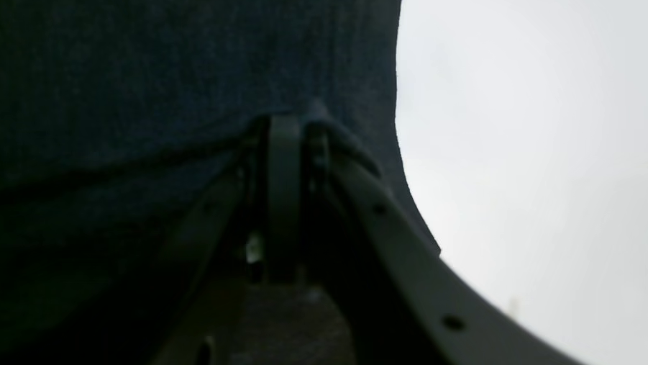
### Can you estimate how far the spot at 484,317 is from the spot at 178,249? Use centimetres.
Approximately 5.2 centimetres.

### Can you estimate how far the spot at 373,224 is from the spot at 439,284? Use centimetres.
Approximately 1.8 centimetres.

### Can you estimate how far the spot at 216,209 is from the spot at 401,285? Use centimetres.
Approximately 4.1 centimetres.

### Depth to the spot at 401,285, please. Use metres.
Approximately 0.064 metres.

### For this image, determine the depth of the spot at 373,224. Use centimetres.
Approximately 7.9 centimetres.

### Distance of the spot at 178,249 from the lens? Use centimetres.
Approximately 7.1 centimetres.

